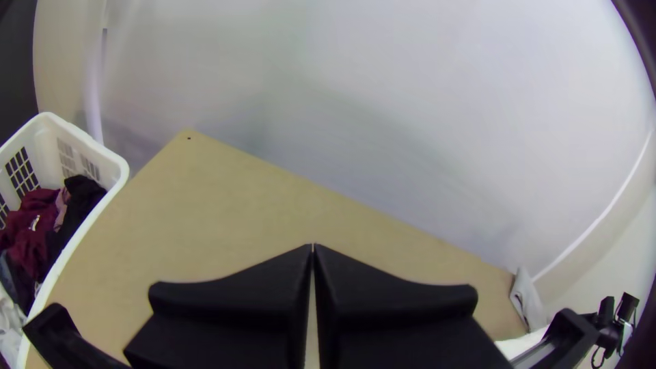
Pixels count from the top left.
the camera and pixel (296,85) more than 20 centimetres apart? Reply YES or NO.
YES
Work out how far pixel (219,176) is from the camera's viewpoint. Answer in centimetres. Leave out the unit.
35.9
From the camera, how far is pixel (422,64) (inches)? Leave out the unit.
13.1
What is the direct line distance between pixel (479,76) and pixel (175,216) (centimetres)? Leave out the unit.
55.2
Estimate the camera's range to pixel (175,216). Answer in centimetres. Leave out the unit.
28.0
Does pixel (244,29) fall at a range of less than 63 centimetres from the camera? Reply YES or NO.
YES
